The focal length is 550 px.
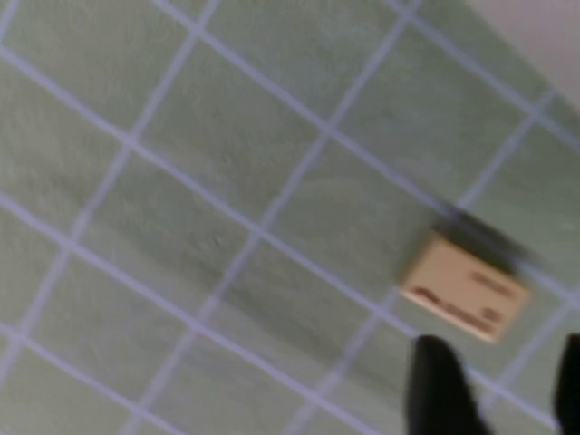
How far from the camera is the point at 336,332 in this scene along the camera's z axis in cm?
19.5

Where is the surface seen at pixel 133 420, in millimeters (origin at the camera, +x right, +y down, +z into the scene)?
(-58, 72, 208)

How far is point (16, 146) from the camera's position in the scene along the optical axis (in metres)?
0.183

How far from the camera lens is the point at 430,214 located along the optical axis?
183 millimetres

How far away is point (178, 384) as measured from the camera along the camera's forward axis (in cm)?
20.3

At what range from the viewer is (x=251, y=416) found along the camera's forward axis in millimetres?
205

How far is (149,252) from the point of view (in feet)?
0.625

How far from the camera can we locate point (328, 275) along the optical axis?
0.622 ft

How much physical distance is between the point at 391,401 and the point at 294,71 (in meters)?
0.120

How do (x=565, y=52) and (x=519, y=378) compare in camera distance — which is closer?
(x=565, y=52)

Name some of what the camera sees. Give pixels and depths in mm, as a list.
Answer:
- eraser [465, 287]: 184 mm

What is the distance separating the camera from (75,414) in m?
0.208

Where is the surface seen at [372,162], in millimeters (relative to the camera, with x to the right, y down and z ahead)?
(27, -22, 179)

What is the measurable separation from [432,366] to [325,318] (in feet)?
0.309

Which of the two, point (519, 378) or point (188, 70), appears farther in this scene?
point (519, 378)

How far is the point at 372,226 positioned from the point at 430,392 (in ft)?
0.317

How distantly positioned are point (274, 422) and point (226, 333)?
0.130ft
